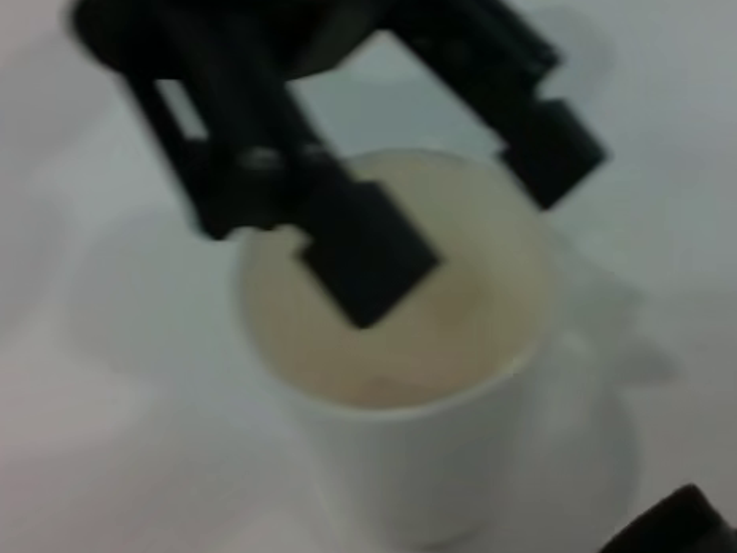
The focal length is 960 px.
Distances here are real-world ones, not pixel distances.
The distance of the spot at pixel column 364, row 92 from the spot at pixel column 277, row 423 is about 15.0 cm.
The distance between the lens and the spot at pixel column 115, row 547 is 26.6 cm.
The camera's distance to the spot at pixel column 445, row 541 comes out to 25.2 cm.
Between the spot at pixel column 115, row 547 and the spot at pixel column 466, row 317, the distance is 11.9 cm.
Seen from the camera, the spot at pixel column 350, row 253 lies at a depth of 14.2 cm.
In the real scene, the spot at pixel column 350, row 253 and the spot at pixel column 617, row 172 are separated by 21.7 cm, point to point.
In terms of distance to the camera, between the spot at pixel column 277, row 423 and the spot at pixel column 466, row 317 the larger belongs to the spot at pixel column 277, row 423.
